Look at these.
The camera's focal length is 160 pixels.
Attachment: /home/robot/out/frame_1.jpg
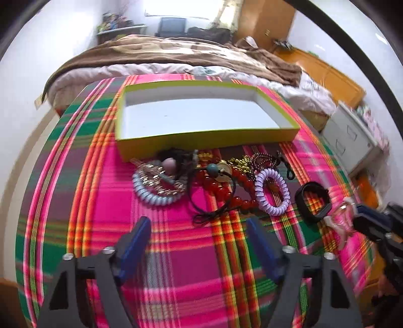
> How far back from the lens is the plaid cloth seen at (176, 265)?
The depth is 11.2cm.
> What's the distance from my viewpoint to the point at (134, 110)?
21.8cm, roughly.
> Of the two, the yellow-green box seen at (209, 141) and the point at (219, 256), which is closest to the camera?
Should be the point at (219, 256).
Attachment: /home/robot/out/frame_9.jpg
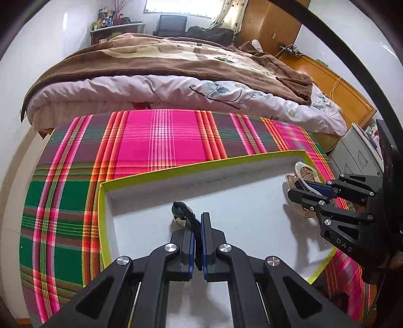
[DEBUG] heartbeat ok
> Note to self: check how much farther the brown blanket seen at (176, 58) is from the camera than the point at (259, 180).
Around 40.4cm deeper.
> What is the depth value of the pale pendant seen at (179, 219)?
The depth is 13.5cm.
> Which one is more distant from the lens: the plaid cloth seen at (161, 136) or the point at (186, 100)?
It would be the point at (186, 100).
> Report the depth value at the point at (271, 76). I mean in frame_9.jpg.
Roughly 92.8cm from the viewpoint.
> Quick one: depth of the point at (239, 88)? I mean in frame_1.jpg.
28.6cm from the camera.
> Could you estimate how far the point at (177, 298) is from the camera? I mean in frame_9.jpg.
Looks like 10.0cm.
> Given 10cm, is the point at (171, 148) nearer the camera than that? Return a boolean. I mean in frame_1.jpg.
false
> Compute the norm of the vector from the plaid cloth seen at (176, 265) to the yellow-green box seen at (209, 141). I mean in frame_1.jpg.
About 13.5cm, straight-line.
